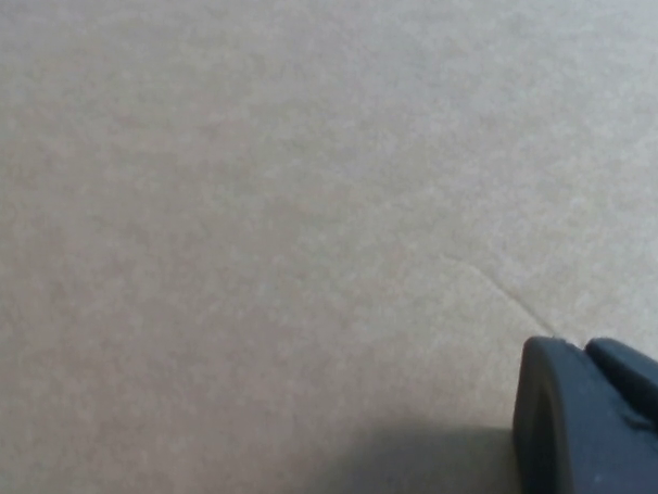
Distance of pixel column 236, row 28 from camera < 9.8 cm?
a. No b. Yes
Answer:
a.
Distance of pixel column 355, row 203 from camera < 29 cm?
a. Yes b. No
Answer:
a.
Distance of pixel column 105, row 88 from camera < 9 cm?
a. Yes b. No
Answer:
b.
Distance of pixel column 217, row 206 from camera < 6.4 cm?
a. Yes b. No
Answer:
b.
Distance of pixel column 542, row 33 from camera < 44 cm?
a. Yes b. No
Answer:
a.
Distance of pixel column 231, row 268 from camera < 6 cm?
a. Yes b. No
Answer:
b.
